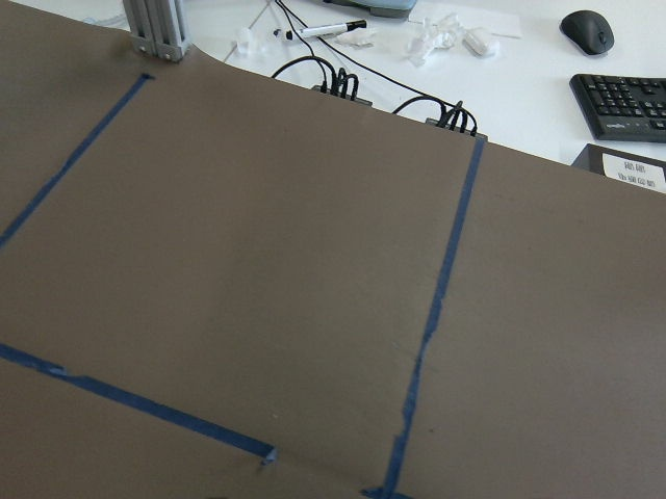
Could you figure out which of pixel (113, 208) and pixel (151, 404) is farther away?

That's pixel (113, 208).

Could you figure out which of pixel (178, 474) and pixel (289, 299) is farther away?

That's pixel (289, 299).

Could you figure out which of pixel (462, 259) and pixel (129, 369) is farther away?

That's pixel (462, 259).

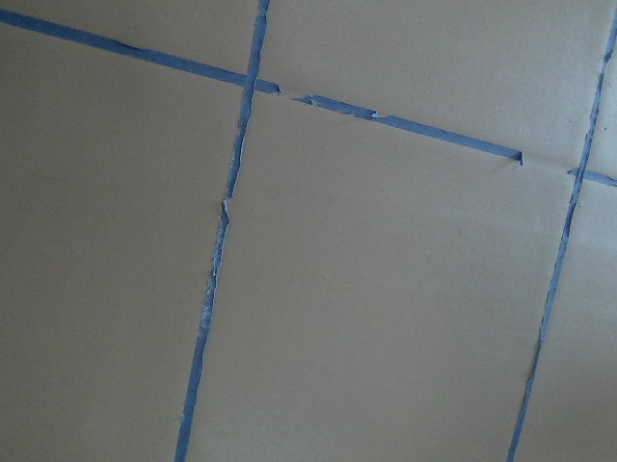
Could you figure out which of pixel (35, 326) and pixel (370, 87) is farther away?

That's pixel (370, 87).

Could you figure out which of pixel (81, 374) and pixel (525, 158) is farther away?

That's pixel (525, 158).

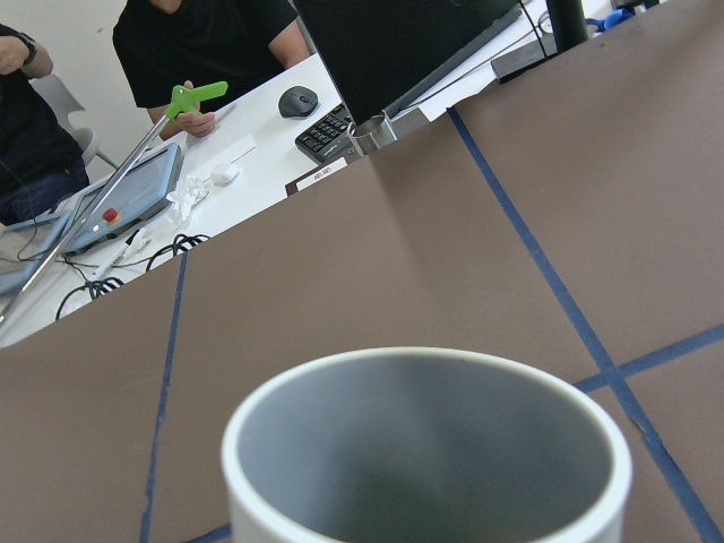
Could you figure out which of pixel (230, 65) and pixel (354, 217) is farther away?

That's pixel (230, 65).

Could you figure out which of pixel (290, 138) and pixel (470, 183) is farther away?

That's pixel (290, 138).

